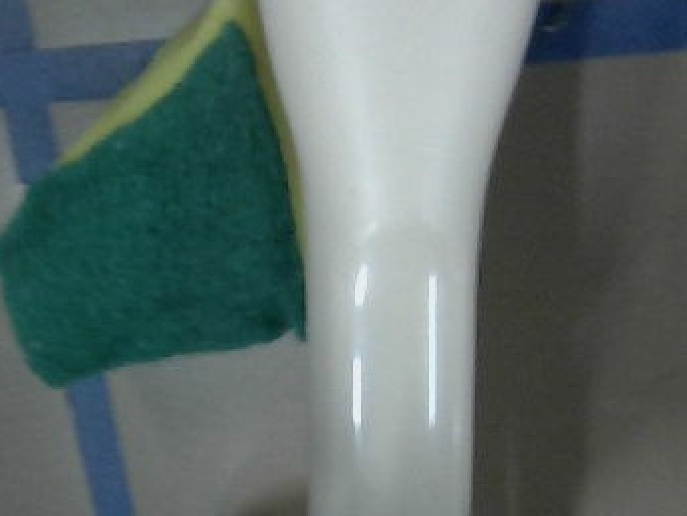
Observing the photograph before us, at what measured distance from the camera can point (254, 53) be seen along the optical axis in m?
0.144

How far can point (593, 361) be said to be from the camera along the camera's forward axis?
0.182 m

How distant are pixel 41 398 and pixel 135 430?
2.2 cm

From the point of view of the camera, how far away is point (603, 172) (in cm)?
17.0

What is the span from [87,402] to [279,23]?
11.9 centimetres

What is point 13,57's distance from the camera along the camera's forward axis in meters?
0.180

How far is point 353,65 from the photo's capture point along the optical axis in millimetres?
109

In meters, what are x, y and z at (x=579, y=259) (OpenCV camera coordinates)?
(0.044, 0.000, 0.176)

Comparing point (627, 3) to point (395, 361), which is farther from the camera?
point (627, 3)

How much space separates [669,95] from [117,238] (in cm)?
9.8

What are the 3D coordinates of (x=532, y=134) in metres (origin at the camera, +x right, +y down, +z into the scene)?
(0.034, -0.022, 0.170)

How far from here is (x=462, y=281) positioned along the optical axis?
116mm

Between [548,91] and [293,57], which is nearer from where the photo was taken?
[293,57]

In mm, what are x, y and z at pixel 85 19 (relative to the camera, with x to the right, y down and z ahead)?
(-48, -44, 175)

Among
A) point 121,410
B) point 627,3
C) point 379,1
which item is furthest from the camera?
point 121,410

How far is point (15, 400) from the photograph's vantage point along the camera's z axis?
206 millimetres

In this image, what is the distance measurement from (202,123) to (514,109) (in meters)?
0.056

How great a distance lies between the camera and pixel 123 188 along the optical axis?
0.518ft

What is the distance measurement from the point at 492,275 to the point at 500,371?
0.068ft

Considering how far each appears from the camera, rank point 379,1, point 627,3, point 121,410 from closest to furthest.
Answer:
1. point 379,1
2. point 627,3
3. point 121,410

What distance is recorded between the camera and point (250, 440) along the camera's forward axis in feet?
0.660

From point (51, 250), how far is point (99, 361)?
0.91 inches

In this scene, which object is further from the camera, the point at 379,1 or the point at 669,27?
the point at 669,27
